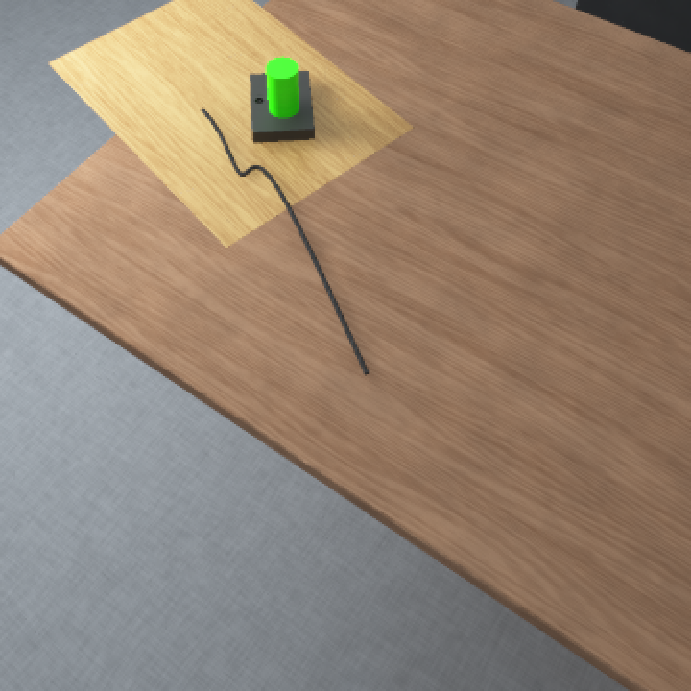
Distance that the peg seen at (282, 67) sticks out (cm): 6.6 cm
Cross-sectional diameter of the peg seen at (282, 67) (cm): 4.2 cm
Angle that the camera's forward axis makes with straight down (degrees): 30 degrees
